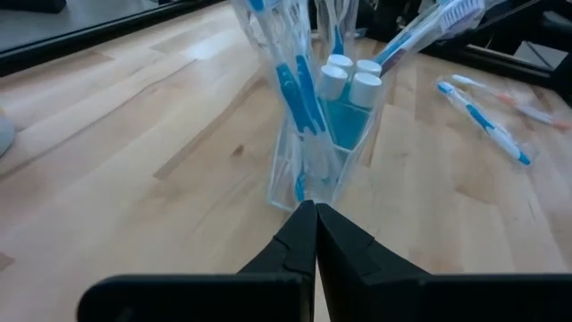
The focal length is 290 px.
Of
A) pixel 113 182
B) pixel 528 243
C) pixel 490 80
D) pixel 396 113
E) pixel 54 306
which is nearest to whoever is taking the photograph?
pixel 54 306

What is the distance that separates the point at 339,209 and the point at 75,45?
40.5cm

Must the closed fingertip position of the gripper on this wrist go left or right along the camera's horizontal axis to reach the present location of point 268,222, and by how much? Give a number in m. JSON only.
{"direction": "left", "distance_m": 0.026}

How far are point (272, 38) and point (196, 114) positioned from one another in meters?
0.18

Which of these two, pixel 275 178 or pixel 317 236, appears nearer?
pixel 317 236

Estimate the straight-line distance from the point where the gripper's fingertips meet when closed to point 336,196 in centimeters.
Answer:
15.4

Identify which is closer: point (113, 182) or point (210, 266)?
point (210, 266)

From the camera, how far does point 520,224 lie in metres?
0.27

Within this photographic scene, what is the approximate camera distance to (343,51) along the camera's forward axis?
0.27m

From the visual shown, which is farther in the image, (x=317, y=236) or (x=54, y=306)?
(x=54, y=306)

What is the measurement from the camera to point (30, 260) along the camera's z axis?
0.595 feet

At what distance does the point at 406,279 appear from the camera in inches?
1.58

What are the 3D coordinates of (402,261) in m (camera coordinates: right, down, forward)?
(0.025, 0.022, 0.064)

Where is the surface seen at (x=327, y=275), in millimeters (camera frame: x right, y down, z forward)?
(11, 33, 85)

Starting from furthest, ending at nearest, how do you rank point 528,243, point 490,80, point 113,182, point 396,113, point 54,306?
point 490,80
point 396,113
point 528,243
point 113,182
point 54,306

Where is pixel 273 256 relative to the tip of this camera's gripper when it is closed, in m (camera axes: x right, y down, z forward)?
(-0.013, 0.002, -0.043)

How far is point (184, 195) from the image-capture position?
0.24 m

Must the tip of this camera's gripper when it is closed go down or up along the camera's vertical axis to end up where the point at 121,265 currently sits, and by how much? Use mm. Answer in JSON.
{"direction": "down", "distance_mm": 47}

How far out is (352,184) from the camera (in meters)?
0.28

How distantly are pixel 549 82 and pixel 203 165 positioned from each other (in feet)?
2.26

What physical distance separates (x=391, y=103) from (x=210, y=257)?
1.088 ft

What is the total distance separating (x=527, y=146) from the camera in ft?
1.27

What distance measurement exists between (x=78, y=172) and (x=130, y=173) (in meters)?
0.04

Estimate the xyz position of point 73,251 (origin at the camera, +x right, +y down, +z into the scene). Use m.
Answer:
(-0.142, 0.058, 0.189)

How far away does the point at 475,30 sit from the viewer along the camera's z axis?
22.02 inches

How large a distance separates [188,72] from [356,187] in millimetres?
273

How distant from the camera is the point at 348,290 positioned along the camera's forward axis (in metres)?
0.07
